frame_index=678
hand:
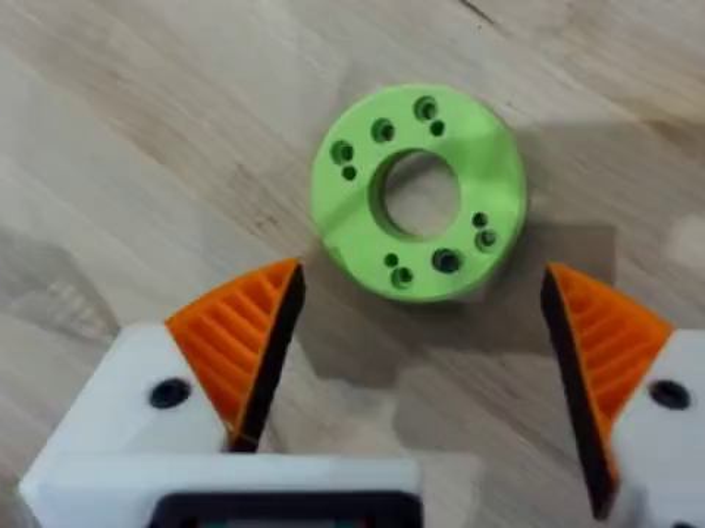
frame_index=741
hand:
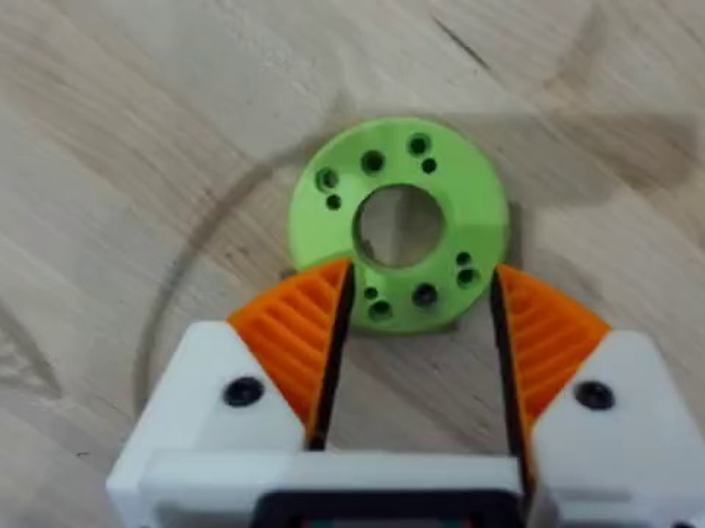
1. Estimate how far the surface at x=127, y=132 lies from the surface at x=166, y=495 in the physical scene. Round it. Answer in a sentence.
The straight-line distance between the surface at x=166, y=495 and the surface at x=127, y=132 is 16 cm.
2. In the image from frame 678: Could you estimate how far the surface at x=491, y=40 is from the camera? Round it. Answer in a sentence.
The camera sees the surface at x=491, y=40 at a depth of 21 cm.
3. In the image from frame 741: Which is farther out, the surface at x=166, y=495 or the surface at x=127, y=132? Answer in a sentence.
Looking at the surface at x=166, y=495 and the surface at x=127, y=132, the one further back is the surface at x=127, y=132.
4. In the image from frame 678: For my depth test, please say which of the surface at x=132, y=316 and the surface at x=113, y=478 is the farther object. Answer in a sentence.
In terms of distance to the camera, between the surface at x=132, y=316 and the surface at x=113, y=478 the larger belongs to the surface at x=132, y=316.
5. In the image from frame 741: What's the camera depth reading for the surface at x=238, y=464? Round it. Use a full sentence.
The camera's distance to the surface at x=238, y=464 comes out to 12 cm.
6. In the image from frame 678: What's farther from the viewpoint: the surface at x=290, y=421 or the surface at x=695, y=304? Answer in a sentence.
For the surface at x=290, y=421 versus the surface at x=695, y=304, the deeper object is the surface at x=290, y=421.
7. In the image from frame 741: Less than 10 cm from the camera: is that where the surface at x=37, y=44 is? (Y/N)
N
